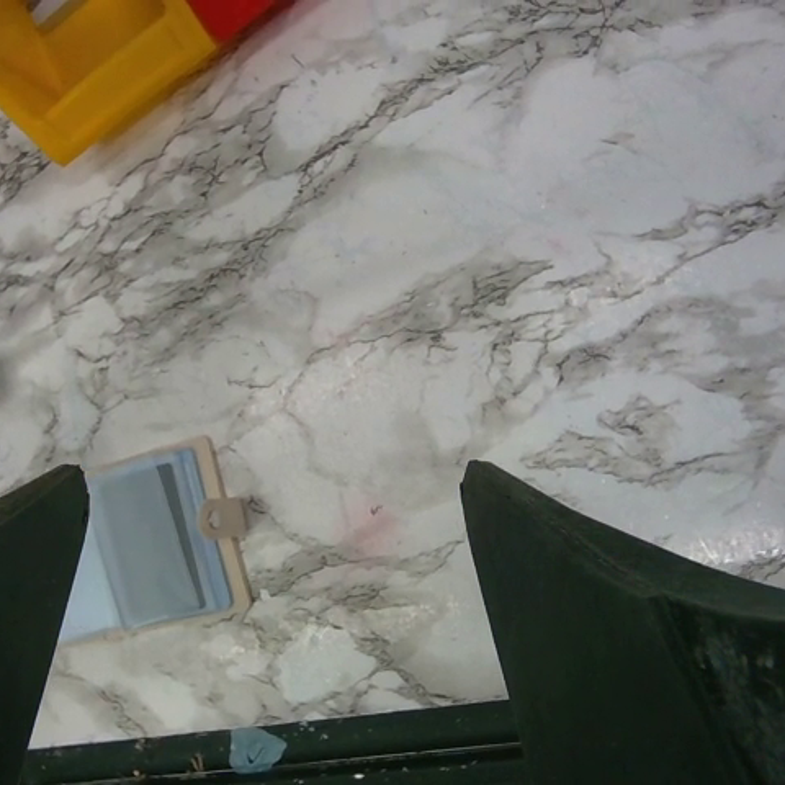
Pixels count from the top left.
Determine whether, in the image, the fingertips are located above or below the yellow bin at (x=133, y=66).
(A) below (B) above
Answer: A
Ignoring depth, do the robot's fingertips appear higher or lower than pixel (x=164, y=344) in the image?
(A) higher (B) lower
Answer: B
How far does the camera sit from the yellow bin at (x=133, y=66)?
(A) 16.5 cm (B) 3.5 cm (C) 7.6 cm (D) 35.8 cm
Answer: D
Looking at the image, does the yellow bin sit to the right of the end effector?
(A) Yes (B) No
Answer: B
